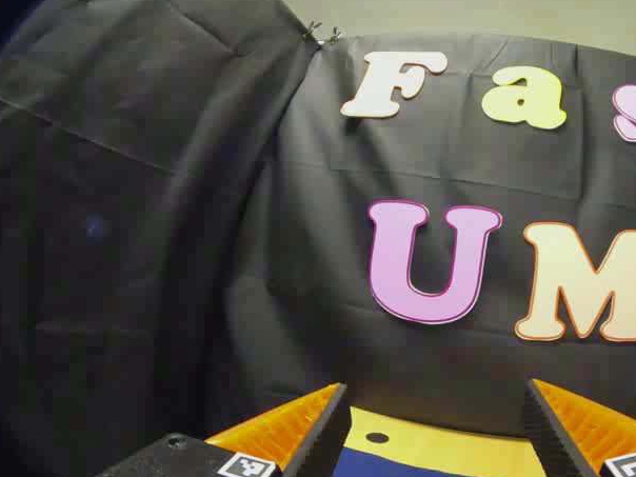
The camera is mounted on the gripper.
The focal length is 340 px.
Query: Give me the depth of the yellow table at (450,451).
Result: The yellow table at (450,451) sits about 541 millimetres away.
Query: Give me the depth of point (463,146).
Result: Point (463,146) sits about 673 millimetres away.
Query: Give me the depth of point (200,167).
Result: Point (200,167) sits about 750 millimetres away.
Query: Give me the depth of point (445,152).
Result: Point (445,152) sits about 689 millimetres away.
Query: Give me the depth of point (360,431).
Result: Point (360,431) sits about 663 millimetres away.
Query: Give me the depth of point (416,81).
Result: Point (416,81) sits about 779 millimetres away.
